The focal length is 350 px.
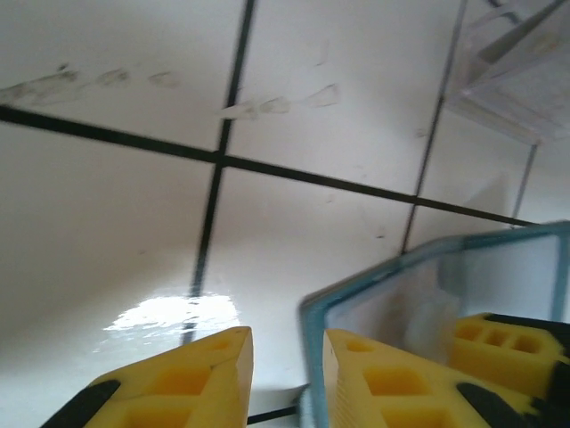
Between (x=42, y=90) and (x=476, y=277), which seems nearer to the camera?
(x=42, y=90)

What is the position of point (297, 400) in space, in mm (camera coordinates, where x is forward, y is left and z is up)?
(153, -6, -80)

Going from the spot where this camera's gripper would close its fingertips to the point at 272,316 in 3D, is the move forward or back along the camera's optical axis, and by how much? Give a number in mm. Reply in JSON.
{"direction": "forward", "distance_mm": 42}

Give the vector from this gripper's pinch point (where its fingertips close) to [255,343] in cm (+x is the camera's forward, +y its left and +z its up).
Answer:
(4.0, 1.2, -1.4)

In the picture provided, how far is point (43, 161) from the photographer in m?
0.087

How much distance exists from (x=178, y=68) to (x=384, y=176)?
94 mm

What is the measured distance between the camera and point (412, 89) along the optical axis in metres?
0.150

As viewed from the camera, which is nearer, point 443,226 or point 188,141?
point 188,141

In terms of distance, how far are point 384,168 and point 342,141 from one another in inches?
1.05

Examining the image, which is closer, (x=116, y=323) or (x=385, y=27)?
(x=116, y=323)

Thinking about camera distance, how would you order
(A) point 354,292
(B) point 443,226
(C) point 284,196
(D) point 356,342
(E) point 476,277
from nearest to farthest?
(D) point 356,342 → (C) point 284,196 → (A) point 354,292 → (B) point 443,226 → (E) point 476,277

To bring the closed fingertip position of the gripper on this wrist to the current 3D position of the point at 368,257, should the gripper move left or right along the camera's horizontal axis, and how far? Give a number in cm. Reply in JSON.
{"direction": "right", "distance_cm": 3.7}

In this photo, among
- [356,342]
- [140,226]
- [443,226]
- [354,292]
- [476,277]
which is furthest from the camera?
[476,277]

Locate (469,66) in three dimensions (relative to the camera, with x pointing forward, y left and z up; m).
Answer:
(0.166, -0.089, 0.071)

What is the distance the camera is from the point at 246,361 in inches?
3.19

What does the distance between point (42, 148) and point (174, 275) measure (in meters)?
0.050

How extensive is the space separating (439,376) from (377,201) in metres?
0.096

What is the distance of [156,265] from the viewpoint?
0.108m

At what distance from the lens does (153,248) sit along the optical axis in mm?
106

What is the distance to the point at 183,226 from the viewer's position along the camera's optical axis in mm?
110

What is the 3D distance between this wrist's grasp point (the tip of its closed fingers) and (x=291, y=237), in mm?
47

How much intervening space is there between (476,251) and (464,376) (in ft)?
0.517

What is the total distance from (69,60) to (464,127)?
16.8 cm

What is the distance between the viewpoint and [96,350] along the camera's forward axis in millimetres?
104

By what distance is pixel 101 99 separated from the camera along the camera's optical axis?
9.1cm

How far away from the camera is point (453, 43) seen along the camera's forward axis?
0.157 m

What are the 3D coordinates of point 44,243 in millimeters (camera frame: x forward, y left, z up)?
(91, 63, -7)
